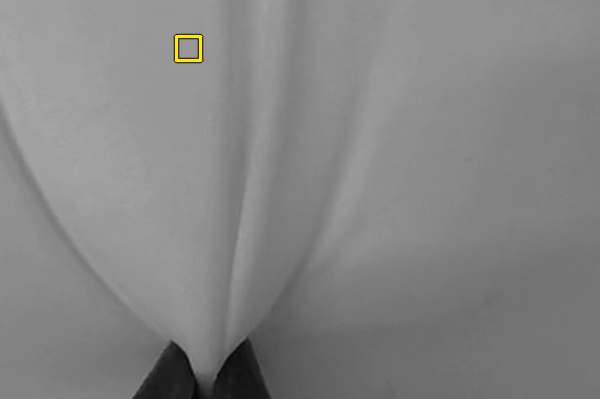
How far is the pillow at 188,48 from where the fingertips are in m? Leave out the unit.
0.070
